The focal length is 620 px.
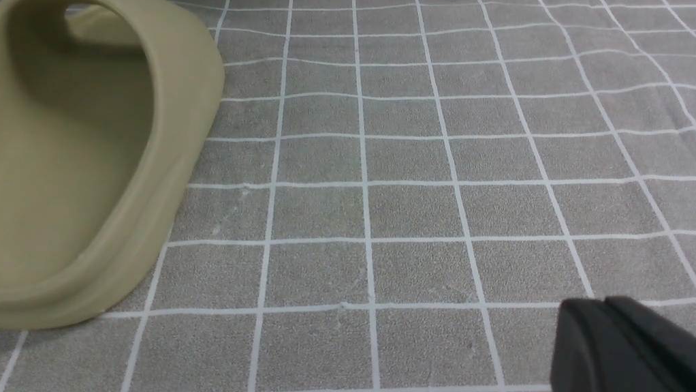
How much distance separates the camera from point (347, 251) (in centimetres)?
29.2

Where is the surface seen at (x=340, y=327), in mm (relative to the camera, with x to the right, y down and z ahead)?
(-3, 56, 262)

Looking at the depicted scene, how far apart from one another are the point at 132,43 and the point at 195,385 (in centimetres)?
23.6

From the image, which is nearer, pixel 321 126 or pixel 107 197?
pixel 107 197

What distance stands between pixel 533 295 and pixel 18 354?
218mm

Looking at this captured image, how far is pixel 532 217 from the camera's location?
12.13 inches

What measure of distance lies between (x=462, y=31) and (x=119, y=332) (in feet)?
1.00

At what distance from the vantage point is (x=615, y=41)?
42.8cm

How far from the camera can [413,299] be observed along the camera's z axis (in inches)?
10.70

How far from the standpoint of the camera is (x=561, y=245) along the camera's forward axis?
0.968ft

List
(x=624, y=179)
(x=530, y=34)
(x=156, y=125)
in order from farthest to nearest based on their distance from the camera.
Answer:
(x=530, y=34)
(x=624, y=179)
(x=156, y=125)

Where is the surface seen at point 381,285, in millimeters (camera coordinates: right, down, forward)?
(15, 40, 277)

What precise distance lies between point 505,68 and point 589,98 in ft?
0.18

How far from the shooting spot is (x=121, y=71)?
0.38 metres

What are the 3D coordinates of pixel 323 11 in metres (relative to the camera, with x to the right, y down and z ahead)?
(-0.018, -0.136, 0.456)

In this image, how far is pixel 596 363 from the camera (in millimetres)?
89

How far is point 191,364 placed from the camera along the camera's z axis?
249 mm

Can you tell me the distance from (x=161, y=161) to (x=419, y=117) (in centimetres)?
15.4

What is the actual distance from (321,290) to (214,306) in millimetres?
47

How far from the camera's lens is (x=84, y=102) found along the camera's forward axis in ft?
1.16

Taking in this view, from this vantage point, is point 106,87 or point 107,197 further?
point 106,87

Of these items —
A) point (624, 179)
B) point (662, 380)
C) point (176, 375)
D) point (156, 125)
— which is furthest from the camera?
point (624, 179)

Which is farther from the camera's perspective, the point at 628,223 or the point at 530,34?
the point at 530,34
